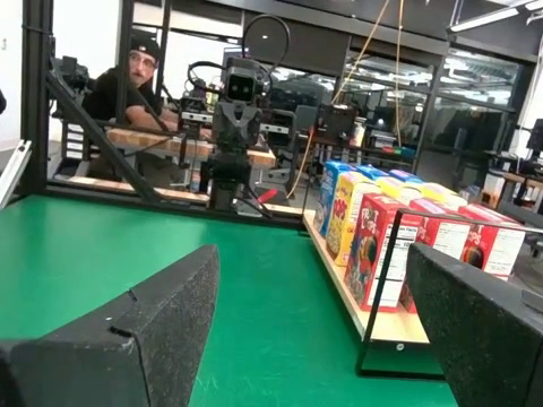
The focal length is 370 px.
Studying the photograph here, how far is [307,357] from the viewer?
380 millimetres

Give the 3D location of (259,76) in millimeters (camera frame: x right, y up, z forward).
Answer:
(-19, 210, 605)

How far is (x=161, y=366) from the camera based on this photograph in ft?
0.23

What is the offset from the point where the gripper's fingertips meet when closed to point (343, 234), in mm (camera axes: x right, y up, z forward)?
(84, -25, 395)

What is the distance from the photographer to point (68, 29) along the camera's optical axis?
3746mm

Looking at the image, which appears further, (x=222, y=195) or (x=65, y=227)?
(x=222, y=195)

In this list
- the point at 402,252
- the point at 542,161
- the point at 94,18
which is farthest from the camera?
the point at 94,18

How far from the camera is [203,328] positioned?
3.63 inches

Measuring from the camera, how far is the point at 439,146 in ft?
15.93

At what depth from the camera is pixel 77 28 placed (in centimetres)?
377.1

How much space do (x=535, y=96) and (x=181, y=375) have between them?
19.290 feet

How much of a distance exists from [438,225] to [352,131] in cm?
352.7

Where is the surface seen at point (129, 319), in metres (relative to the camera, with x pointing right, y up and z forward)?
(-0.024, -0.020, 0.064)

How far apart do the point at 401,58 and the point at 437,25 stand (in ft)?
1.86

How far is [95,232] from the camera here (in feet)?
1.95

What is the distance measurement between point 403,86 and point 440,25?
0.83m

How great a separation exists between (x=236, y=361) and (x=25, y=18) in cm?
66.0

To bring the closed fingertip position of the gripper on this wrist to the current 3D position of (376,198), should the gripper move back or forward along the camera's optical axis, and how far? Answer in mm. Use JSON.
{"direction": "forward", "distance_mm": 309}

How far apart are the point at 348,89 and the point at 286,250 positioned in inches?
168.09

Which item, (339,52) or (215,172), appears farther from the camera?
(339,52)

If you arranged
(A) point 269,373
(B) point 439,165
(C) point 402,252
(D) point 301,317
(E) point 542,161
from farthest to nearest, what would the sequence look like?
(B) point 439,165
(E) point 542,161
(D) point 301,317
(C) point 402,252
(A) point 269,373

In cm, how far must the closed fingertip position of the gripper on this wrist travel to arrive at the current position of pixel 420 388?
33.1

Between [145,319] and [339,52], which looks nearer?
[145,319]

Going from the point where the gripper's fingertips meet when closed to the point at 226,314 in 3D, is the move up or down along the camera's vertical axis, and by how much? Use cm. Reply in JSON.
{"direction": "down", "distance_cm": 11.2}

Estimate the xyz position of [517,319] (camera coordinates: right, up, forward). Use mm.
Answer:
(43, -20, 62)

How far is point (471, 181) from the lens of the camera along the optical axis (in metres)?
4.99

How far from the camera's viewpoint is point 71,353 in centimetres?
4.5
